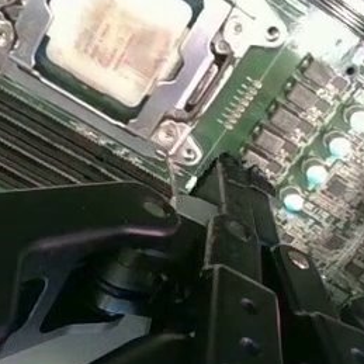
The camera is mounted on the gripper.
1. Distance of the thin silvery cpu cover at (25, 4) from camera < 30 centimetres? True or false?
true
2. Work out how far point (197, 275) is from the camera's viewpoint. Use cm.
10.4 centimetres
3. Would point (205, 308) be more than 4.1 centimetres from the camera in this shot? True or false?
true
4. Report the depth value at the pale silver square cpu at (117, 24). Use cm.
19.6 centimetres
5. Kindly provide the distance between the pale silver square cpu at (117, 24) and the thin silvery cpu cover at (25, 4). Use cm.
3.2 centimetres
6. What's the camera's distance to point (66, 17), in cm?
19.6 centimetres
